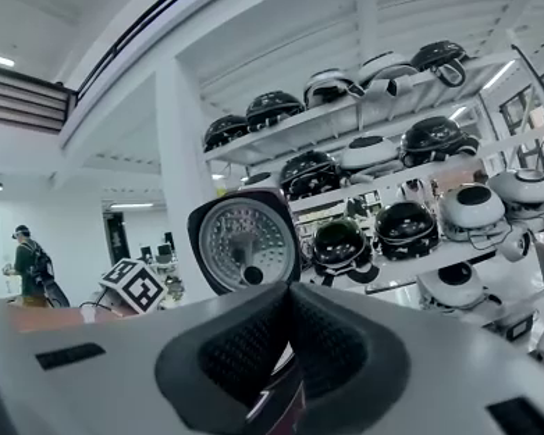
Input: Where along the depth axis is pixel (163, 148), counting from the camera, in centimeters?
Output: approx. 125.1 cm
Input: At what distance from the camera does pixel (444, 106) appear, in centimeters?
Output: approx. 110.1 cm
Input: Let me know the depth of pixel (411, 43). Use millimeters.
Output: approx. 1624 mm
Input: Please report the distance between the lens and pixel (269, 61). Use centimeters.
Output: approx. 178.0 cm
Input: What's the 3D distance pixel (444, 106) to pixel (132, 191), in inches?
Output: approx. 253.2 in
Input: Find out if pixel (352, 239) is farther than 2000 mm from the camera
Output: no
